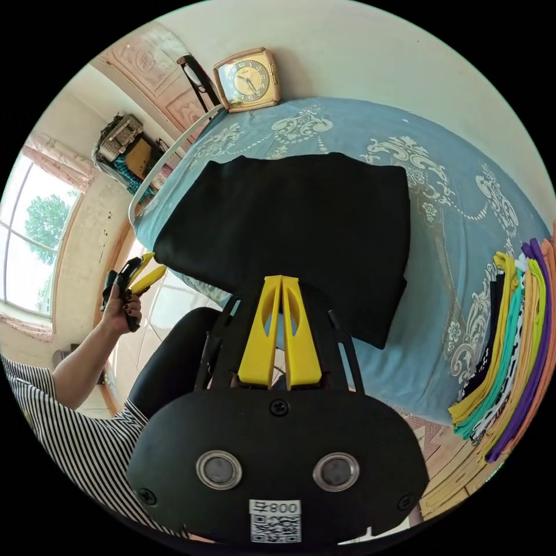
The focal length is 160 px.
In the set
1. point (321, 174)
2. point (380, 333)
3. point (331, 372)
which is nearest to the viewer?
point (331, 372)

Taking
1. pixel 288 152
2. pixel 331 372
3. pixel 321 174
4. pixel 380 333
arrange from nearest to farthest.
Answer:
pixel 331 372
pixel 380 333
pixel 321 174
pixel 288 152

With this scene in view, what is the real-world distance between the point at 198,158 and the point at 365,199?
2.646ft

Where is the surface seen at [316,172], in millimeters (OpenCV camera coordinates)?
(82, -252, 324)

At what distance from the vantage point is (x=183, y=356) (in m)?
0.309

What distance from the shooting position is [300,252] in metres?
0.282

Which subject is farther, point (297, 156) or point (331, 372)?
point (297, 156)

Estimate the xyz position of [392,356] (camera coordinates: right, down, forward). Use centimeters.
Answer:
(20.7, 13.9, 24.1)

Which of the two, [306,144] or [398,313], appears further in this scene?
[306,144]

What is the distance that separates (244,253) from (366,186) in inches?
11.63

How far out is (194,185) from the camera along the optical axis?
449mm

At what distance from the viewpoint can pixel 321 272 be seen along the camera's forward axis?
26.5cm

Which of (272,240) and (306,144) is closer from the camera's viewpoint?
(272,240)

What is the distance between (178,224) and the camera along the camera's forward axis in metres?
0.411

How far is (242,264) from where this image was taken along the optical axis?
0.306 m

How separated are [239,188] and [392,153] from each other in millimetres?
478

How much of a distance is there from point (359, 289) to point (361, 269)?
3.3cm

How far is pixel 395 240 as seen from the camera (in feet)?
0.792

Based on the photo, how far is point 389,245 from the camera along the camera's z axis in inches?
9.59

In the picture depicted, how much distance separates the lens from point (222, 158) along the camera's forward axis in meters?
0.543

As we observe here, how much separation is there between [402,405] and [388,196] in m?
0.423

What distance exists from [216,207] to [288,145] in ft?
1.136

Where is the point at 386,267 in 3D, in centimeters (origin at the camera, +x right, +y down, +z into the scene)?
(17.6, -2.4, 23.8)
